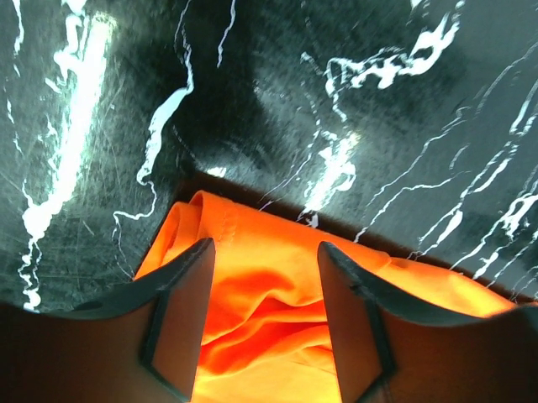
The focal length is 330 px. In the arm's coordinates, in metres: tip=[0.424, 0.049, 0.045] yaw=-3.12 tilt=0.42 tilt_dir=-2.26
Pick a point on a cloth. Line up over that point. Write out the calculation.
Cloth: pixel (266, 352)
Going straight down, the gripper lands at: (259, 232)
Error right in the image ~ 0.003 m
Error up in the image ~ -0.092 m
Image right, in the arm's axes = (cos(yaw), sin(yaw)) = (cos(-3.12), sin(-3.12)) = (-1.000, -0.022)
Image up, in the arm's axes = (-sin(yaw), cos(yaw)) = (0.022, -1.000)
Move = error right * image right + error up * image up = 0.003 * (-1.000, -0.022) + (-0.092) * (0.022, -1.000) = (-0.005, 0.092) m
Target = tip + move = (0.424, 0.049) + (-0.005, 0.092) = (0.419, 0.141) m
Distance to move = sqrt((-0.005)**2 + 0.092**2) = 0.092 m
Already lined up (within 0.02 m)? 0.092 >= 0.02, so no
